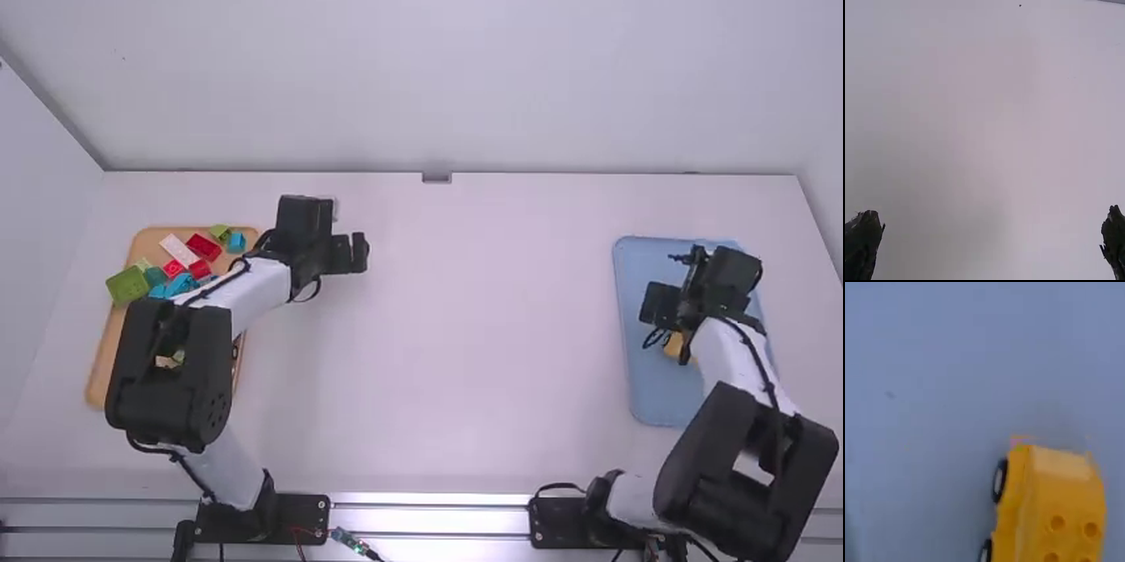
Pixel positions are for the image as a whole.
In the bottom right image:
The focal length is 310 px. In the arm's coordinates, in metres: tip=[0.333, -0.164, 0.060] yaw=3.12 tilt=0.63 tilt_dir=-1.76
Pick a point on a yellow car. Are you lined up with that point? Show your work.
Yellow car: pixel (1048, 533)
Going straight down, the gripper lands at: (970, 525)
Error right in the picture ≈ 0.029 m
Error up in the picture ≈ 0.003 m
Picture right, in the arm's axes = (cos(yaw), sin(yaw)) = (cos(3.12), sin(3.12)) = (-1.000, 0.022)
Picture up, in the arm's axes = (-sin(yaw), cos(yaw)) = (-0.022, -1.000)
Move = error right * picture right + error up * picture up = 0.029 * (-1.000, 0.022) + 0.003 * (-0.022, -1.000) = (-0.029, -0.002) m
Goal = tip + move = (0.333, -0.164) + (-0.029, -0.002) = (0.304, -0.166) m
Distance to move = sqrt((-0.029)^2 + (-0.002)^2) = 0.029 m
Lined up (within 0.02 m)? 0.029 >= 0.02, so no
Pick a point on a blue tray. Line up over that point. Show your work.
Blue tray: pixel (924, 353)
Going straight down, the gripper lands at: (970, 525)
Error right in the picture ≈ -0.031 m
Error up in the picture ≈ 0.110 m
Picture right, in the arm's axes = (cos(yaw), sin(yaw)) = (cos(3.12), sin(3.12)) = (-1.000, 0.022)
Picture up, in the arm's axes = (-sin(yaw), cos(yaw)) = (-0.022, -1.000)
Move = error right * picture right + error up * picture up = -0.031 * (-1.000, 0.022) + 0.110 * (-0.022, -1.000) = (0.029, -0.111) m
Goal = tip + move = (0.333, -0.164) + (0.029, -0.111) = (0.362, -0.275) m
Distance to move = sqrt(0.029^2 + (-0.111)^2) = 0.115 m
Already lined up (within 0.02 m)? 0.115 >= 0.02, so no
